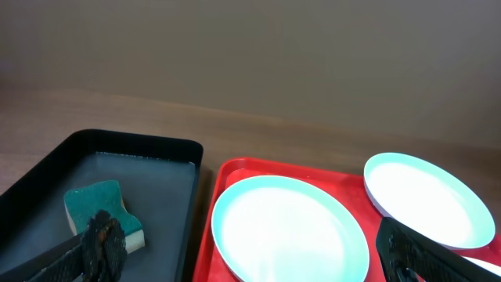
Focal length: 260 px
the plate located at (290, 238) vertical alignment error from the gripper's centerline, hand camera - 17 centimetres down
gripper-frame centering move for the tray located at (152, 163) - 15 centimetres left / 13 centimetres down
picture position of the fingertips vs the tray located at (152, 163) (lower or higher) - Lower
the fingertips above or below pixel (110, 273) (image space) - Above
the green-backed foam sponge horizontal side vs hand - Left
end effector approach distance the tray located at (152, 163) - 26 centimetres
